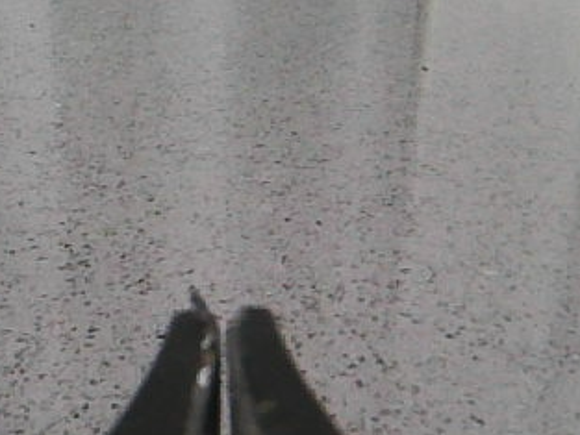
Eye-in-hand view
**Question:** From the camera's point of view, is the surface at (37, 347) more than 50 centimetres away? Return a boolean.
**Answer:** False

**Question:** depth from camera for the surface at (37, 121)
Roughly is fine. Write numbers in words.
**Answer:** Forty centimetres.

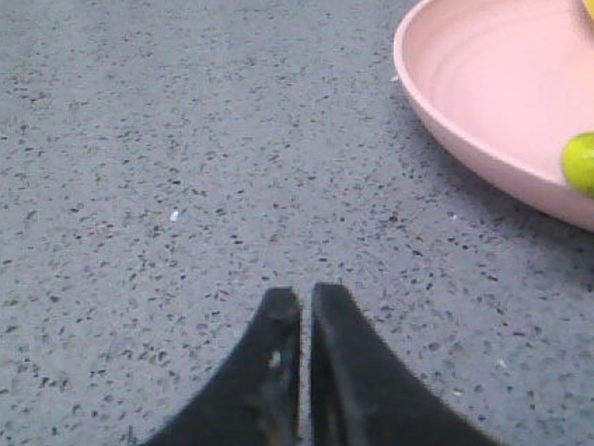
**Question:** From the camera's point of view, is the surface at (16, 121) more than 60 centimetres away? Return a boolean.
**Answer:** False

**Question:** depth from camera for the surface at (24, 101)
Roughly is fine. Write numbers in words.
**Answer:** Twenty-nine centimetres.

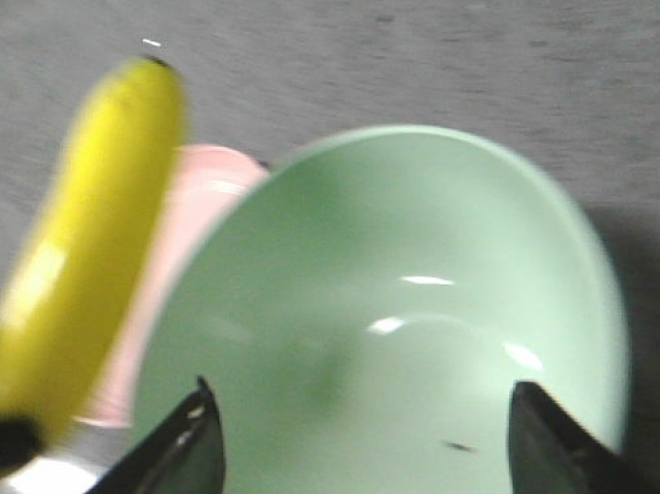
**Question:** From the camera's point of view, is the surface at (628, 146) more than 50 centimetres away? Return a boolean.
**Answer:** False

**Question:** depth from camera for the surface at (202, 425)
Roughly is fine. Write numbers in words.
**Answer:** Ten centimetres.

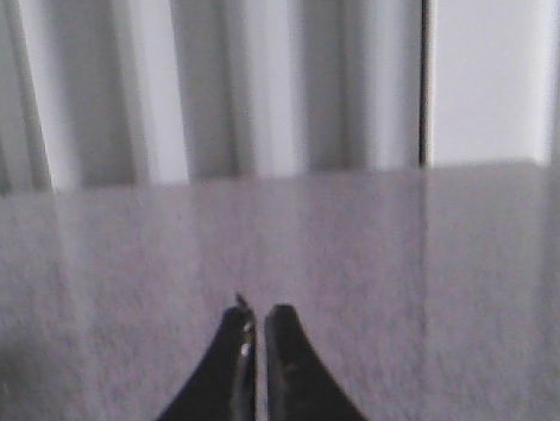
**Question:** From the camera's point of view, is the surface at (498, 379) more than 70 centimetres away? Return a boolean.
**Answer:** False

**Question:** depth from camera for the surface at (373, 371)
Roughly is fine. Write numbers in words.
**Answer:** Thirty-one centimetres.

